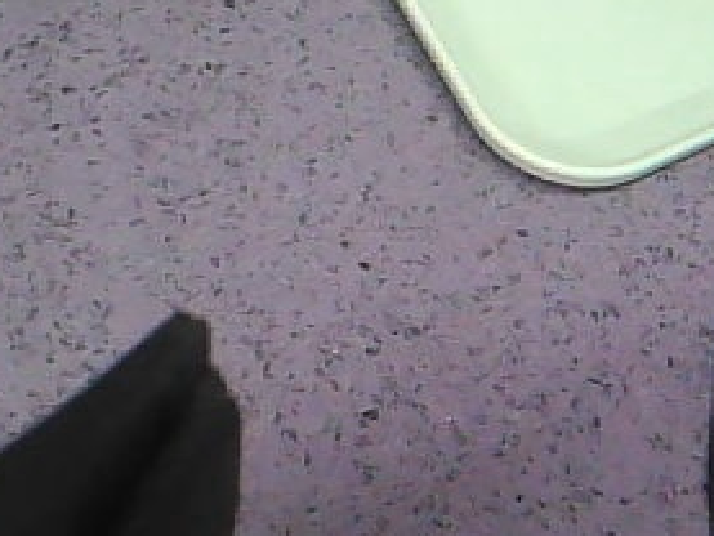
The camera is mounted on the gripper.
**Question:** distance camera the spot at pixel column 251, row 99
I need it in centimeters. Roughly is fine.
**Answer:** It's about 33 centimeters away.

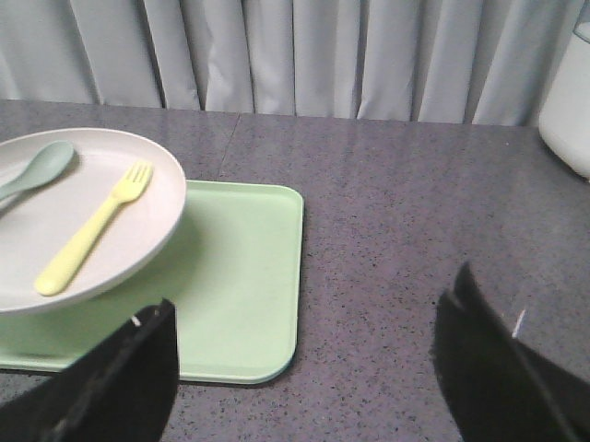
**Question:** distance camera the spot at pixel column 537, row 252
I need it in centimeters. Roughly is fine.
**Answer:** It's about 47 centimeters away.

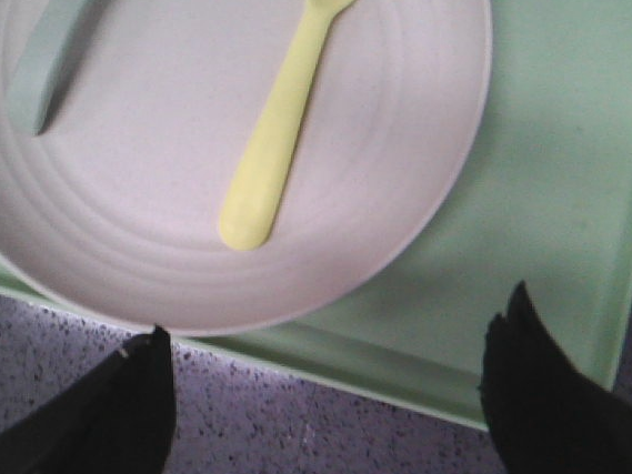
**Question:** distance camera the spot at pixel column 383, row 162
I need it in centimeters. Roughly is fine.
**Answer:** It's about 23 centimeters away.

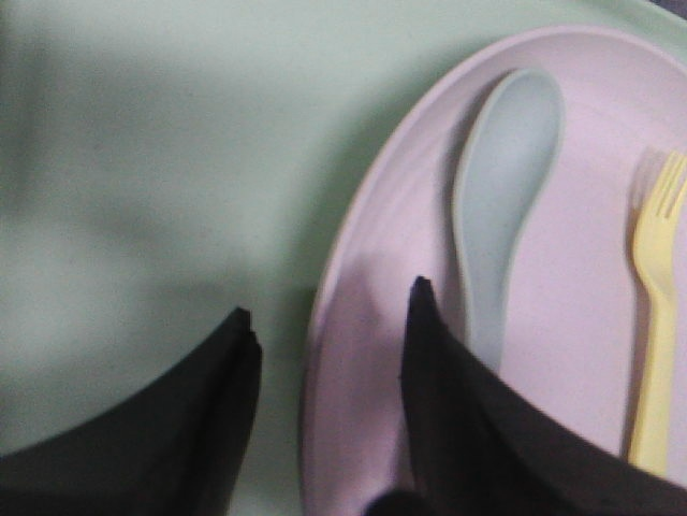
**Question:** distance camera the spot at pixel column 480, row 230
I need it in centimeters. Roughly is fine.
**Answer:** It's about 16 centimeters away.

